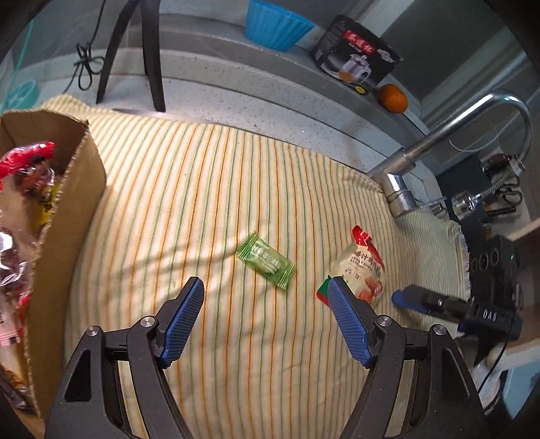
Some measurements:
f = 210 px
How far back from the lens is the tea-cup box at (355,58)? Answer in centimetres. 23.2 cm
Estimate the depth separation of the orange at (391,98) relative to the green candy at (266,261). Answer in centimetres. 14.5 cm
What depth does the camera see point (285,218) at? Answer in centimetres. 19.0 cm
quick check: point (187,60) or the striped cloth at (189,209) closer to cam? the striped cloth at (189,209)
